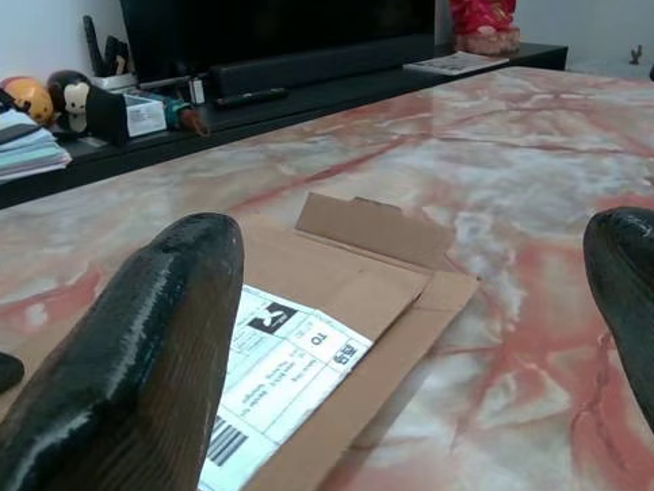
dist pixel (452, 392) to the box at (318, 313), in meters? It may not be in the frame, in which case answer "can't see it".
0.08 m.
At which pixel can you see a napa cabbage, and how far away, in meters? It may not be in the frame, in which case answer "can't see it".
can't see it
